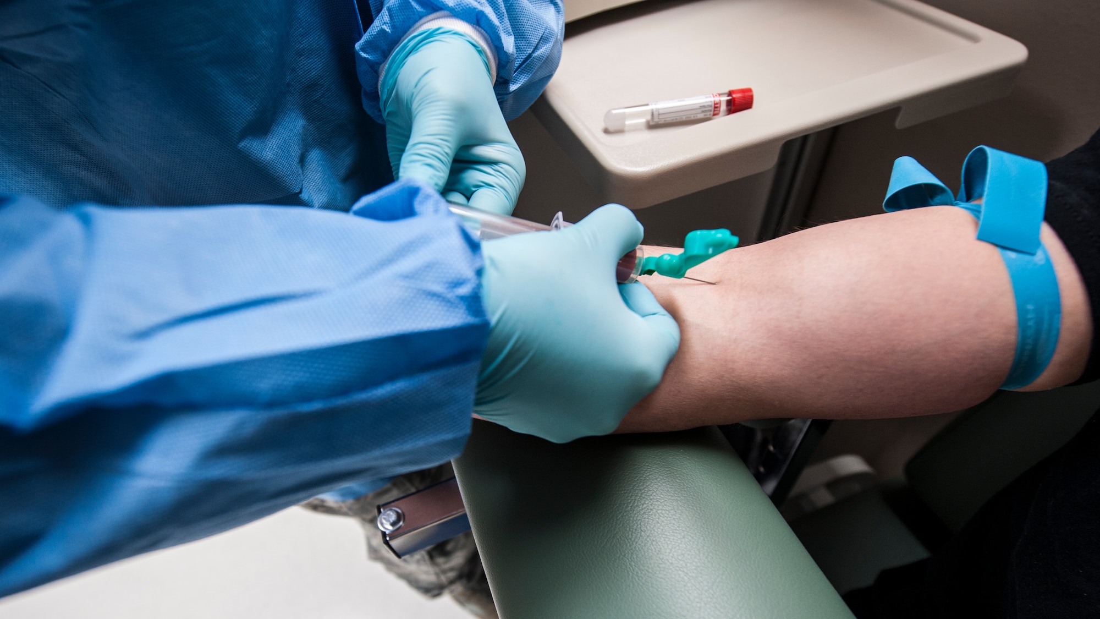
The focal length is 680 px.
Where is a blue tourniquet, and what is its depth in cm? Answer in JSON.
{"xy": [1005, 233], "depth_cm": 29.8}
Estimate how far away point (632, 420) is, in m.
0.34
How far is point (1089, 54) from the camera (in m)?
0.47
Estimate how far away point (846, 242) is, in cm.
33.0
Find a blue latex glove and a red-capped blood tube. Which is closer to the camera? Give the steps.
Blue latex glove: pixel (568, 330), depth ≈ 29.9 cm
Red-capped blood tube: pixel (678, 110), depth ≈ 44.0 cm
Comparison: 29.9 < 44.0
Answer: blue latex glove
